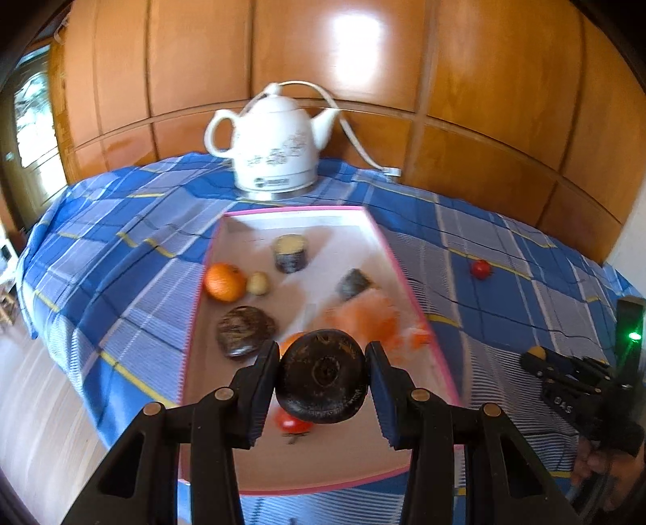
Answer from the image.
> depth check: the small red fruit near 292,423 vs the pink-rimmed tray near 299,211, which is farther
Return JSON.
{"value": "pink-rimmed tray"}
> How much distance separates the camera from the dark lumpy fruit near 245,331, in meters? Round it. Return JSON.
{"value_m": 0.18}
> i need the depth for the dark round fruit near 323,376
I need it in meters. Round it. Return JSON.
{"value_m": 0.10}
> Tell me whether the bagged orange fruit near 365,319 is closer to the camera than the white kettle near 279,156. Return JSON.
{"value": true}
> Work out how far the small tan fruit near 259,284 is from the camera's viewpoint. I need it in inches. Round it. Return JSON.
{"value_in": 9}
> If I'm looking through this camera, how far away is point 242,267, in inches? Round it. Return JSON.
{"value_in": 11}
